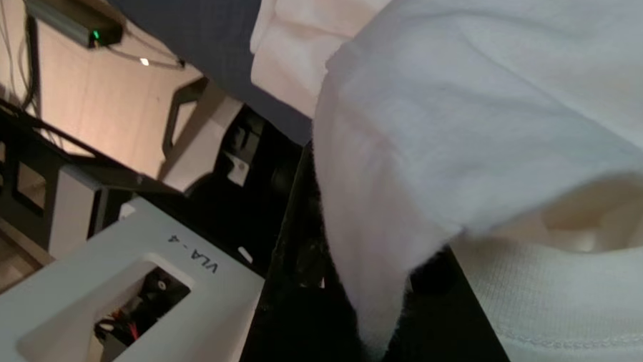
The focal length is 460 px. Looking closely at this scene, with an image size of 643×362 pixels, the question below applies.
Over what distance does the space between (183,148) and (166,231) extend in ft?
1.413

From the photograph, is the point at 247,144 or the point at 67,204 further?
the point at 247,144

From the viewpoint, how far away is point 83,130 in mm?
1380

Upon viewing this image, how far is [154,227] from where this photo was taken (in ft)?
1.441

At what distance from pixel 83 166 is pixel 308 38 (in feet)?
1.043

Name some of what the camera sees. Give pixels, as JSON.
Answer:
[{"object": "garment", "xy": [530, 83]}]

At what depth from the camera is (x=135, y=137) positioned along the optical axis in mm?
1271

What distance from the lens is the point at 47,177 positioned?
0.480m

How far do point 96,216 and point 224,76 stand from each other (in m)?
0.237

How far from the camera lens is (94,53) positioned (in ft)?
3.999

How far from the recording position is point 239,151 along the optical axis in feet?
2.623

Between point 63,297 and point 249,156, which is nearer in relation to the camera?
point 63,297

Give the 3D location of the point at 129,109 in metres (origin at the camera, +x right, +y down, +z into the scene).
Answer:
(-0.532, -0.198, 1.241)

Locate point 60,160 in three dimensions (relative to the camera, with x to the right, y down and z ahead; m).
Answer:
(-0.273, -0.021, 0.469)

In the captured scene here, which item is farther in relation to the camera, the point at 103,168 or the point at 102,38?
the point at 102,38

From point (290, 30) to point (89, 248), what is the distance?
0.264 meters

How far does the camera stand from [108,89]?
4.103ft

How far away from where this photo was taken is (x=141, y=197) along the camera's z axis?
1.535 ft
